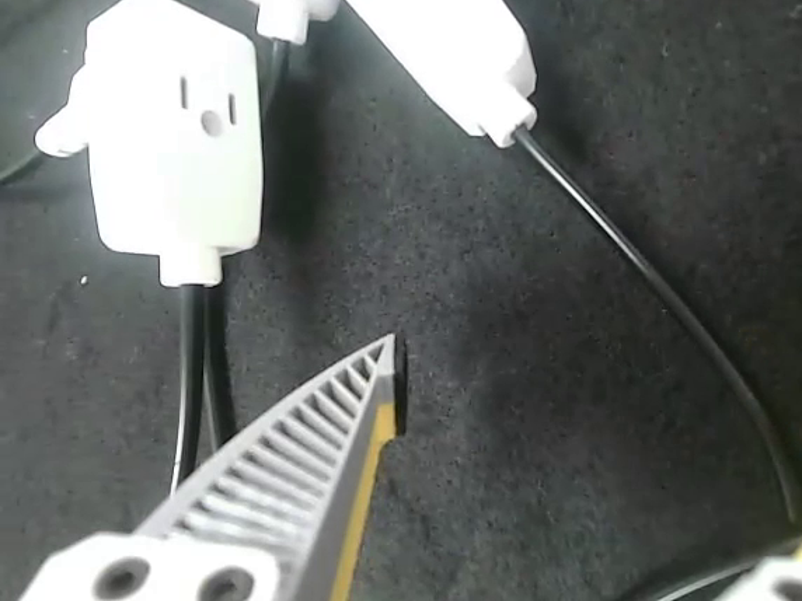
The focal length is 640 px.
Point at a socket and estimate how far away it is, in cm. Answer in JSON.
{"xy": [174, 139], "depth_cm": 12.3}
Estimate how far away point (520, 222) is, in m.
0.136
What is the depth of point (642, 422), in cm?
12.7
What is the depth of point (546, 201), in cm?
13.4
